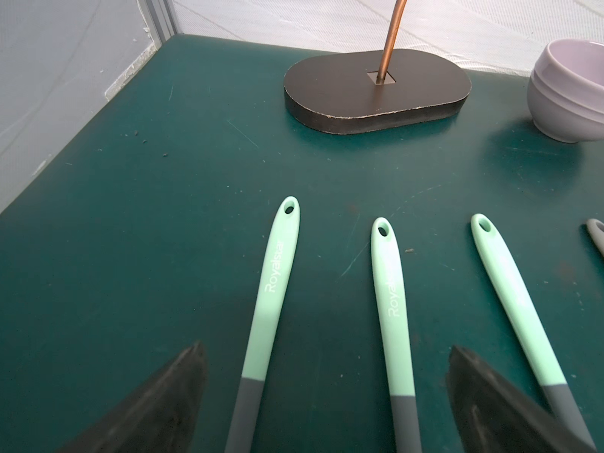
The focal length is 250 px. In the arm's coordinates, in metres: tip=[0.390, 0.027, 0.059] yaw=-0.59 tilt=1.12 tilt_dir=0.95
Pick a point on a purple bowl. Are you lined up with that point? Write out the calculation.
Purple bowl: at (598, 91)
Going straight down, the gripper lands at: (320, 380)
Error right in the image ≈ 0.226 m
Error up in the image ≈ 0.190 m
Image right, in the arm's axes = (cos(yaw), sin(yaw)) = (cos(-0.59), sin(-0.59)) = (0.831, -0.556)
Image up, in the arm's axes = (-sin(yaw), cos(yaw)) = (0.556, 0.831)
Move = error right · image right + error up · image up = 0.226 · (0.831, -0.556) + 0.190 · (0.556, 0.831) = (0.293, 0.032) m
New position = tip + move = (0.390, 0.027) + (0.293, 0.032) = (0.683, 0.059) m
Distance to move = √(0.293² + 0.032²) = 0.295 m
Lined up (within 0.02 m)? 0.295 ≥ 0.02, so no
